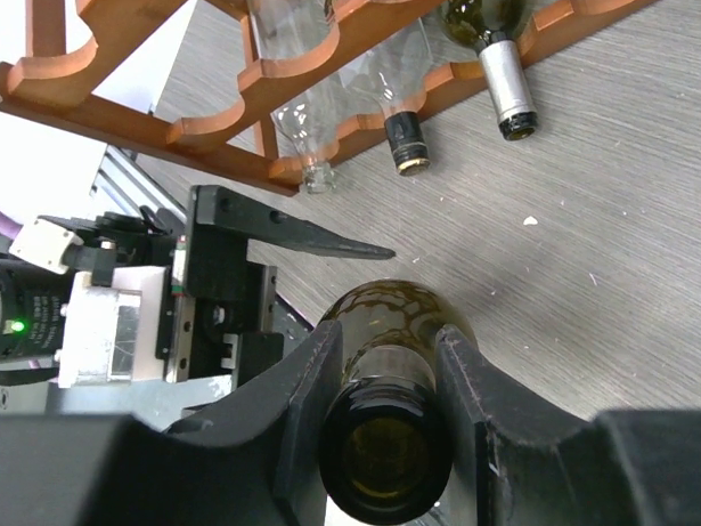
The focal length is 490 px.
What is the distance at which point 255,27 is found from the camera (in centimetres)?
49.8

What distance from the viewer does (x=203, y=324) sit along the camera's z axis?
29.5 centimetres

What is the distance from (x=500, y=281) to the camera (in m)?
0.38

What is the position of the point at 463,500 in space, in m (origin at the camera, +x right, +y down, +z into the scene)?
(0.022, 0.047, 0.095)

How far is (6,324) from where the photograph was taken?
25.4 centimetres

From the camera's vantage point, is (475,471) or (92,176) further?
(92,176)

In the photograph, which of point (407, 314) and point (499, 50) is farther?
point (499, 50)

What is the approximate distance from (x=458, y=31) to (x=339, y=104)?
0.12 m

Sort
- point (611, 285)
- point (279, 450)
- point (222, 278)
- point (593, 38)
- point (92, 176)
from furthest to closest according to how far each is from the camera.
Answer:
point (92, 176) > point (593, 38) > point (611, 285) > point (222, 278) > point (279, 450)

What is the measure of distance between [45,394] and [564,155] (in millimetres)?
873

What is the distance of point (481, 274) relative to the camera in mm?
391

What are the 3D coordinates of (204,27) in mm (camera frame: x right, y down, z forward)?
(-194, -316, 685)

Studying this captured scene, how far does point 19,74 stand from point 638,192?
0.41m

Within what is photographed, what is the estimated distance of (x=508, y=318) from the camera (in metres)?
0.37

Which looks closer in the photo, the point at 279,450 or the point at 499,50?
the point at 279,450

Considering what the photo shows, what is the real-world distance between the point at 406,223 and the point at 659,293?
0.699 ft

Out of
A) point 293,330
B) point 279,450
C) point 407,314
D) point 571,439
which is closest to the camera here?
point 571,439

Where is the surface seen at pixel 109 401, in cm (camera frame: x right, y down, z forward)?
(-33.1, 19.2, 71.1)

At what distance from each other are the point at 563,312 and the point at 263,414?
31.7cm

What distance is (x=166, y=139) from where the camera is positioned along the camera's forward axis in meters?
0.41

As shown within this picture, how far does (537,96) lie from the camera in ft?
1.24

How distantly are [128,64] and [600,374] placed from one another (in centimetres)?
75.8

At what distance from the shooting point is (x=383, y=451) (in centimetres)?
10.3
